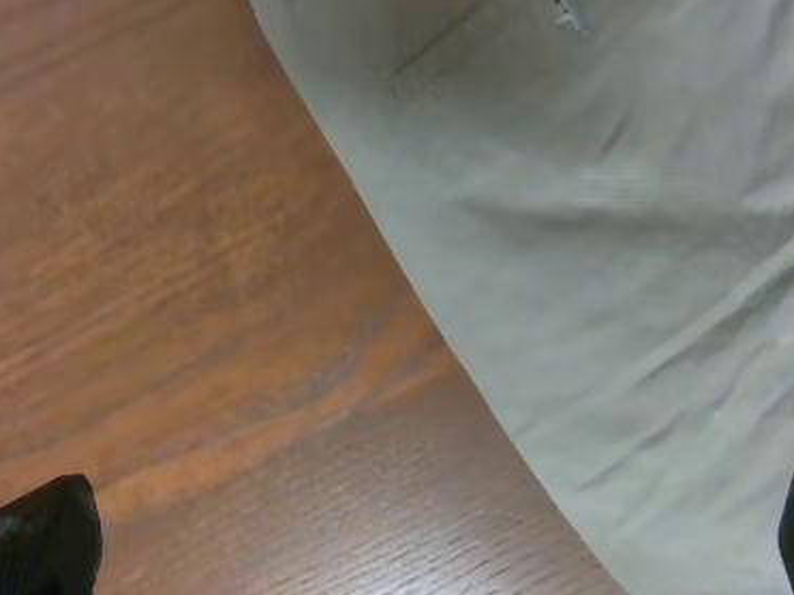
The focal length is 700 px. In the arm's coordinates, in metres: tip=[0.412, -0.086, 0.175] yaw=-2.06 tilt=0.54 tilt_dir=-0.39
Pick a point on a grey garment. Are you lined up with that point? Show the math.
Grey garment: at (724, 118)
Spot straight below the gripper: (465, 412)
Offset right in the picture: about 0.095 m
Offset up in the picture: about 0.108 m
Picture right, in the arm's axes = (cos(yaw), sin(yaw)) = (cos(-2.06), sin(-2.06)) = (-0.470, -0.883)
Picture up, in the arm's axes = (-sin(yaw), cos(yaw)) = (0.883, -0.470)
Move = offset right * picture right + offset up * picture up = 0.095 * (-0.470, -0.883) + 0.108 * (0.883, -0.470) = (0.051, -0.135) m
New position = tip + move = (0.412, -0.086) + (0.051, -0.135) = (0.463, -0.221) m
Length of the move = sqrt(0.051^2 + (-0.135)^2) = 0.144 m
Lined up (within 0.02 m)? 0.144 >= 0.02, so no
